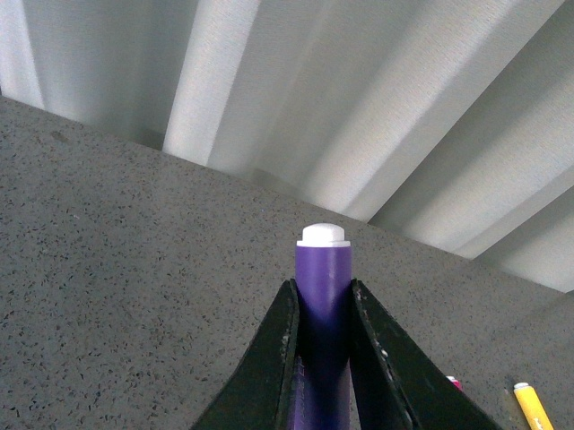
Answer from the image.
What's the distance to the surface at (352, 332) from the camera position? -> 0.084 metres.
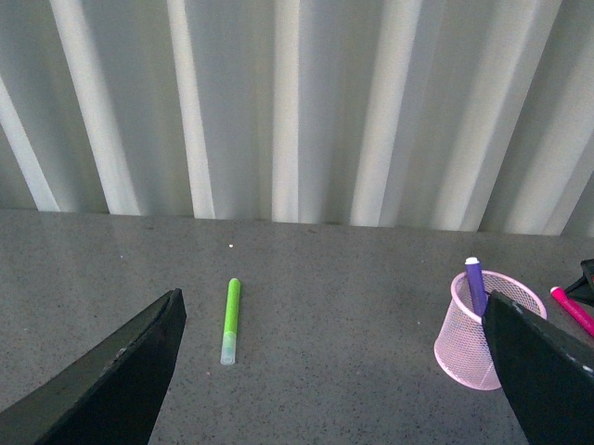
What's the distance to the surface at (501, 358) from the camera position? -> 0.092 metres.
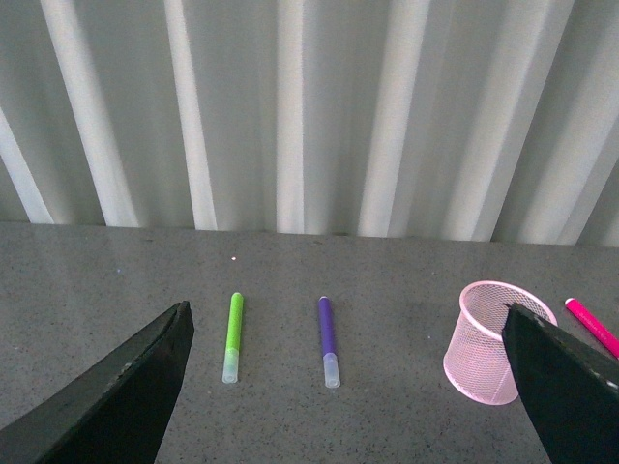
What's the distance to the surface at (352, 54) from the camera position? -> 0.545 metres.
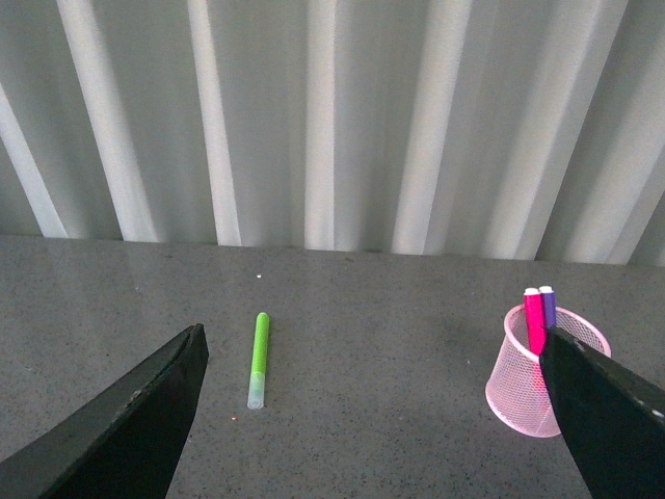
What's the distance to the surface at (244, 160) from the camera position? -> 0.601 metres.
